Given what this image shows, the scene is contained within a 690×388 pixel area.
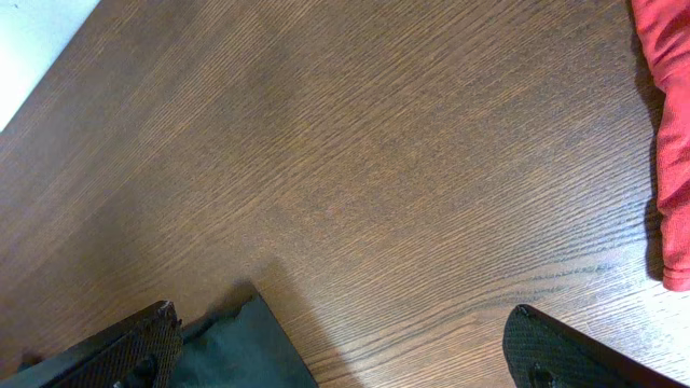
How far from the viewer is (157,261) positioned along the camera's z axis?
0.363 meters

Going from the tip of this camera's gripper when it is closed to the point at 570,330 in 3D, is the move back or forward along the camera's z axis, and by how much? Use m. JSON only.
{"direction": "back", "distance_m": 0.020}

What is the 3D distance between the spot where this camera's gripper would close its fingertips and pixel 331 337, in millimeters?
238

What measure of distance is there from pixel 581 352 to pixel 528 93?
0.208m

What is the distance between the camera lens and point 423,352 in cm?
28.7

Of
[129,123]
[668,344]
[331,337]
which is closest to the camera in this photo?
[668,344]

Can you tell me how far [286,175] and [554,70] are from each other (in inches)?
8.28

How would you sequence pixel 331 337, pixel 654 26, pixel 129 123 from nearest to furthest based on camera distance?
pixel 654 26 → pixel 331 337 → pixel 129 123

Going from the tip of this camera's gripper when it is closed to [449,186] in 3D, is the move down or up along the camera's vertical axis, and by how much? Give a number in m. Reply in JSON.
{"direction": "up", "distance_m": 0.039}

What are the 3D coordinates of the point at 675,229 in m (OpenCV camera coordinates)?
(0.203, 0.022, 0.211)

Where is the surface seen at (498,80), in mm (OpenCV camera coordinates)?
(107, -77, 237)

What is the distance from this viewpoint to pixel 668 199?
21.3 cm

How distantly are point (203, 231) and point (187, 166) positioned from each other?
0.209ft

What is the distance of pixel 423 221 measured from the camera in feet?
0.884

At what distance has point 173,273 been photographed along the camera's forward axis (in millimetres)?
359

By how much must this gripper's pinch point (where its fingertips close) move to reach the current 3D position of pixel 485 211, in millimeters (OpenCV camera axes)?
(105, -21, 159)

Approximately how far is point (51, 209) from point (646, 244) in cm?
56.5

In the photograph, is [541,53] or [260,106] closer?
[541,53]

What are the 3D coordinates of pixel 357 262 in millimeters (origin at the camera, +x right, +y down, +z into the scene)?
(13, 58, 292)

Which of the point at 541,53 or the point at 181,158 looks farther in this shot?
the point at 181,158

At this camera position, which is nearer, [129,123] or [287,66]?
[287,66]

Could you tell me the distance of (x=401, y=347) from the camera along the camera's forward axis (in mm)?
293

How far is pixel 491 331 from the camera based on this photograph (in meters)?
0.267

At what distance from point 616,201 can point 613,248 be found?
0.032 m

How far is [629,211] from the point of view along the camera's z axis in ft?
0.742

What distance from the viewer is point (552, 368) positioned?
0.075 meters

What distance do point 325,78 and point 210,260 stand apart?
0.205 metres
